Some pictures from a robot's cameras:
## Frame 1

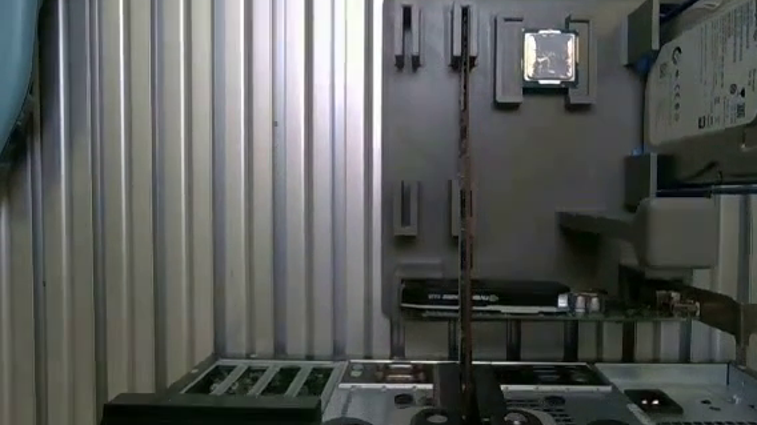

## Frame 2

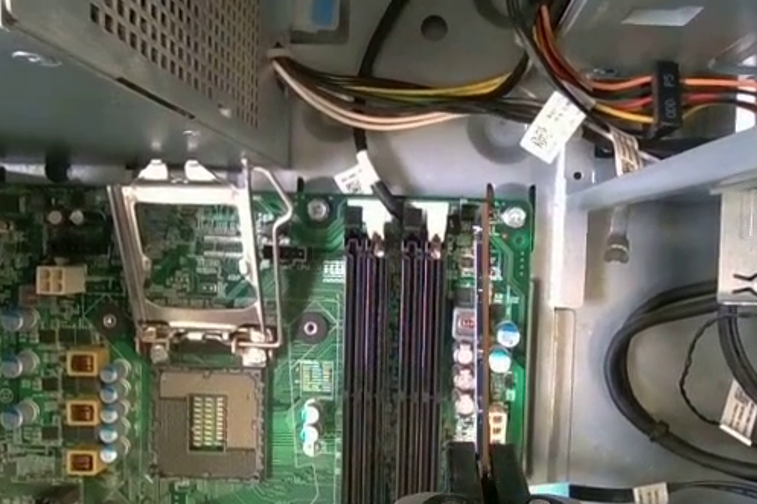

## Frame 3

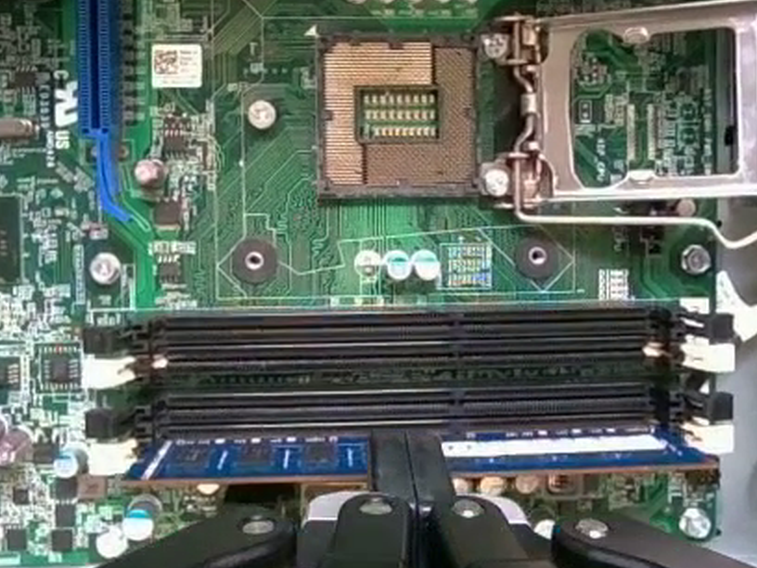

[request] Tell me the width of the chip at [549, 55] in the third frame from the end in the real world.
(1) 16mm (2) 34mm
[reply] (2) 34mm
